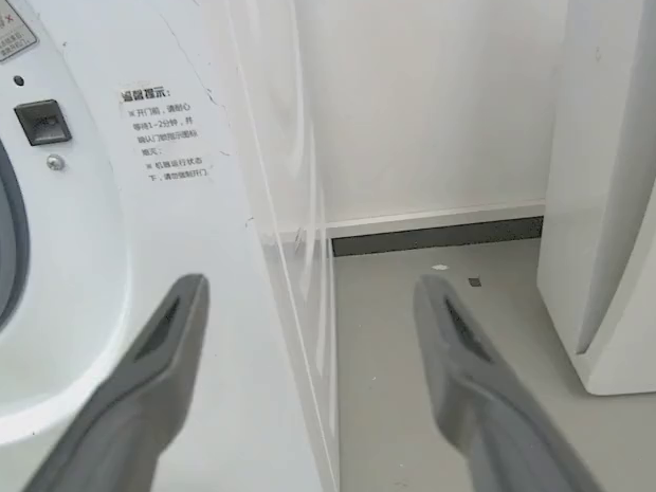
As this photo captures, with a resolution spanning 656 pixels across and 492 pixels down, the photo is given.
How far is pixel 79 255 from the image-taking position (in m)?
0.308

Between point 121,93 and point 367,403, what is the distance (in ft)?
1.758

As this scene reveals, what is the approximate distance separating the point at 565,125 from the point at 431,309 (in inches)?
22.01

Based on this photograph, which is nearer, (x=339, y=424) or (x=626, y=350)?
(x=626, y=350)

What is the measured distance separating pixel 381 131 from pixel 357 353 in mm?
334

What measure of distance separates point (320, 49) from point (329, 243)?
291mm

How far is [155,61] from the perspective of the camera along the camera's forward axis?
0.223 m

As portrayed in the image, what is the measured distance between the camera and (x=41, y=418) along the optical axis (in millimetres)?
380

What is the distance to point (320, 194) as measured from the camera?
2.493ft

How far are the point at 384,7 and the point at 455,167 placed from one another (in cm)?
26.2

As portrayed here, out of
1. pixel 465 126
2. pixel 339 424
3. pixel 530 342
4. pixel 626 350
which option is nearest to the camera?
pixel 626 350

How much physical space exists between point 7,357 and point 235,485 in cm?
20.5

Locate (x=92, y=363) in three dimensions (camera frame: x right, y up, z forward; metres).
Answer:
(-0.168, -0.084, 0.359)

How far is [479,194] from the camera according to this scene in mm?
850

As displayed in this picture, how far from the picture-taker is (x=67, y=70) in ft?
0.739

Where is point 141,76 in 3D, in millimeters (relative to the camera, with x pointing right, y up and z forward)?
(-83, 75, 227)

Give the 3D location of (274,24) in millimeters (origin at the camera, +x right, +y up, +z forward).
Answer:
(-45, 187, 440)

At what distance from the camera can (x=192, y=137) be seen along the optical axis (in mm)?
243

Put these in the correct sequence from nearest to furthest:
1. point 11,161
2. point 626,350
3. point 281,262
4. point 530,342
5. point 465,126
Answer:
1. point 11,161
2. point 281,262
3. point 626,350
4. point 530,342
5. point 465,126

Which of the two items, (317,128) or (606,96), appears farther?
(317,128)

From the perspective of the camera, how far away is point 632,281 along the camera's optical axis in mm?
508

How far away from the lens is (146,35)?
0.712 feet

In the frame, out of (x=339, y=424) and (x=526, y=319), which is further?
(x=526, y=319)
